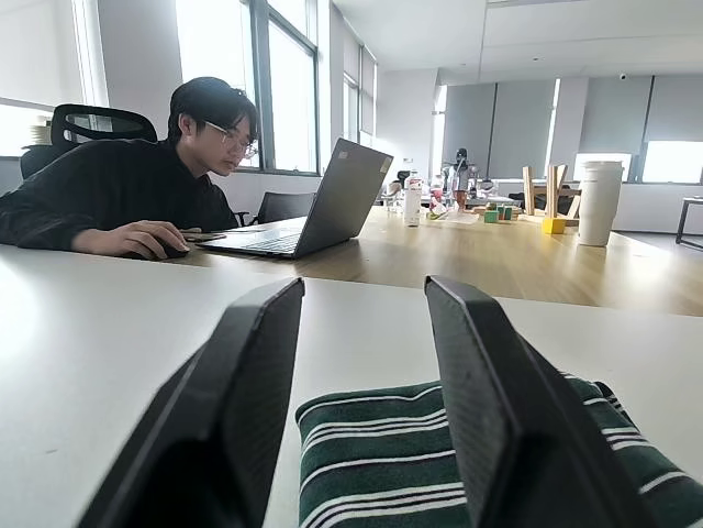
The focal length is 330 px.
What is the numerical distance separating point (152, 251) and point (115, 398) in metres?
0.44

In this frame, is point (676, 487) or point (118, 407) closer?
point (676, 487)

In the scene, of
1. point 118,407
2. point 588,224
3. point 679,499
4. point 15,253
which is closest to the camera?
point 679,499

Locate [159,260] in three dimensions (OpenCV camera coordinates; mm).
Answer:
(-349, -31, 595)

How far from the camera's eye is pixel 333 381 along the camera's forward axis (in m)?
0.25

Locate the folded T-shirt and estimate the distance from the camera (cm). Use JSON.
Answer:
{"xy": [439, 458], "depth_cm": 16.5}

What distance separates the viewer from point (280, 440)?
79mm

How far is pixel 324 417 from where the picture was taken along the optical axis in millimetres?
188

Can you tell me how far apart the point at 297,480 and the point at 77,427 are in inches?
5.49

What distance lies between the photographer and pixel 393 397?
203 millimetres

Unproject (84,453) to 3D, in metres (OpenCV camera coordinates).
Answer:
(-0.146, 0.095, 0.178)

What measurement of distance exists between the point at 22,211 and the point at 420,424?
86.7 cm

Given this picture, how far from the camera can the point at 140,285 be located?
0.44m

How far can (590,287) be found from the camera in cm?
50.5

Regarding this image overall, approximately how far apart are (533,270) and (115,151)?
998 mm

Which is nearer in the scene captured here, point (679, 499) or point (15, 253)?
point (679, 499)

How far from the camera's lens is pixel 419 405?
198 mm

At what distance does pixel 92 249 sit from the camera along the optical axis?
0.60m
